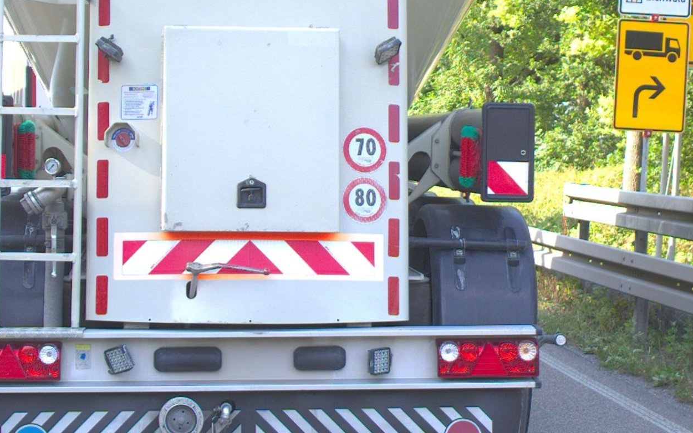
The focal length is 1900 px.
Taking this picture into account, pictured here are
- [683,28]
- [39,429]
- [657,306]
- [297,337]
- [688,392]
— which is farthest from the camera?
[683,28]

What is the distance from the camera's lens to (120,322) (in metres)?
7.84

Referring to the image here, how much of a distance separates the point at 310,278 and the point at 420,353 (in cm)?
55

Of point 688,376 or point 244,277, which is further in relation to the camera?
point 688,376

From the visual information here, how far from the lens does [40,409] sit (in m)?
7.77

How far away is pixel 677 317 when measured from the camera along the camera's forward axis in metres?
13.8

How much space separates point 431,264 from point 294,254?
1.42 metres

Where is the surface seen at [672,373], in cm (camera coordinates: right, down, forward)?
(206, 99, 1204)

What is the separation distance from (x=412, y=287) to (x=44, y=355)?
1.54 metres

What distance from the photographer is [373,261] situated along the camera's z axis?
25.7 ft

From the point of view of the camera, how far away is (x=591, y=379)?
1253 cm

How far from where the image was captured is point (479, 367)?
785 centimetres

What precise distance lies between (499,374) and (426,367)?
1.00ft

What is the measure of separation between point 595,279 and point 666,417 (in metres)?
4.20

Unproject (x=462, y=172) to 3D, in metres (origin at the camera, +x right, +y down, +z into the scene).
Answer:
(0.56, -0.21, 9.11)

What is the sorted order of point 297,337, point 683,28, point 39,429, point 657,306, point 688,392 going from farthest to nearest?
point 683,28 → point 657,306 → point 688,392 → point 297,337 → point 39,429

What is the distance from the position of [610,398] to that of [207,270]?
14.9 ft

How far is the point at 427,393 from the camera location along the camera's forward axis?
7.84 m

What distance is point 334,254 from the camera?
25.6 ft

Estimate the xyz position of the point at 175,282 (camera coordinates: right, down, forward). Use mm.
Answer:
(-698, 267, 7754)

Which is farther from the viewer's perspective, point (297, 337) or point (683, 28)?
point (683, 28)

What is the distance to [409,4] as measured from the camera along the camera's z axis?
8.02m

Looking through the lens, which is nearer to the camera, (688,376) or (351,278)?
(351,278)
